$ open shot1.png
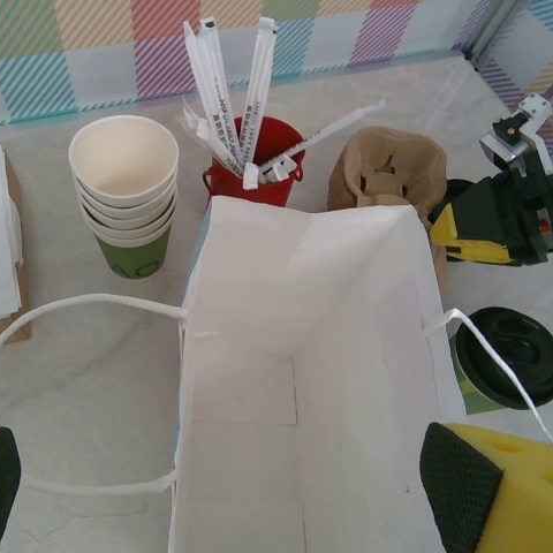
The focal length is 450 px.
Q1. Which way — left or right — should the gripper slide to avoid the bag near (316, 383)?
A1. Left

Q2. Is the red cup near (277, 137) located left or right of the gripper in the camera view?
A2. Right

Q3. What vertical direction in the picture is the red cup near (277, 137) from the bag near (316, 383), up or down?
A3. Up

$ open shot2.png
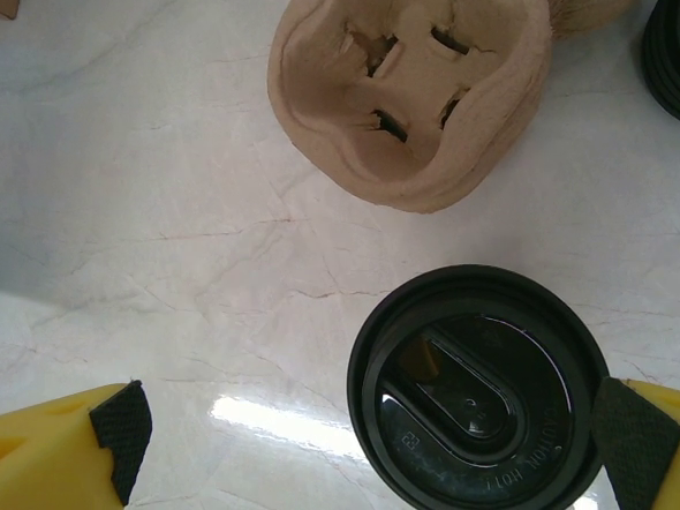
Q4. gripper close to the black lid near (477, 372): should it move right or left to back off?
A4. Left

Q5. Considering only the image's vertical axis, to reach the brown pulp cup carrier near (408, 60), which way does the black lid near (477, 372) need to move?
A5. Up

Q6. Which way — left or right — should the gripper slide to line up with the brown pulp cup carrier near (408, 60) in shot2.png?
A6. Right

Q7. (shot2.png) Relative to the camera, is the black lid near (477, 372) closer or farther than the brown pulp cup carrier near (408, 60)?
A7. Closer

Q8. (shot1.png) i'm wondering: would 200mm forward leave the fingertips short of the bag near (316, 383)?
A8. Yes

